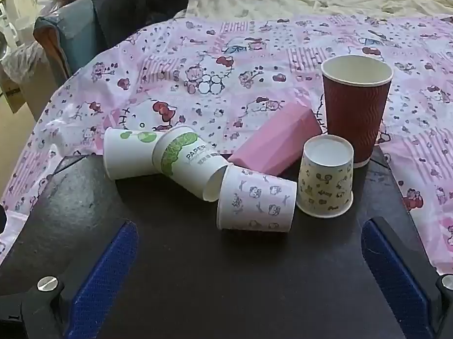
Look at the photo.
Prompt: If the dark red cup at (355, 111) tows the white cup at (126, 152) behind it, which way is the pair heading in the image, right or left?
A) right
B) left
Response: A) right

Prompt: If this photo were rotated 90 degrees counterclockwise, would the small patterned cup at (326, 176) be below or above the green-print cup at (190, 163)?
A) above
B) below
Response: A) above

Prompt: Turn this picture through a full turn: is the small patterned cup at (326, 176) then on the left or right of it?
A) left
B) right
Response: B) right

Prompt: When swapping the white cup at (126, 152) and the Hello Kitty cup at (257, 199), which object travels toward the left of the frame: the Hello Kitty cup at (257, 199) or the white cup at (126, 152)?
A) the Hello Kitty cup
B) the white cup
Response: A) the Hello Kitty cup

